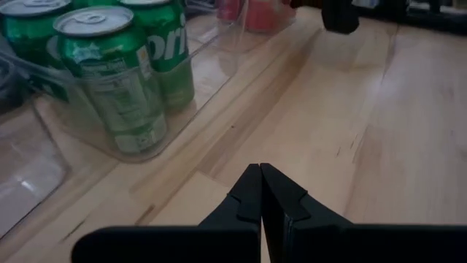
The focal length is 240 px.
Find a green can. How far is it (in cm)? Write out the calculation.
Position in the image: (103, 48)
Endpoints: (83, 87), (151, 70)
Size in pixels = sqrt((151 - 83)^2 + (87 - 70)^2) = 70 px
True size: about 5.0 cm
Distance = focal length * true size / size in pixels = 240 * 5.0 / 70 = 17.1 cm
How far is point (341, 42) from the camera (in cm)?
43.7
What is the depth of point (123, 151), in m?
0.226
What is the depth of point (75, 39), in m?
0.156
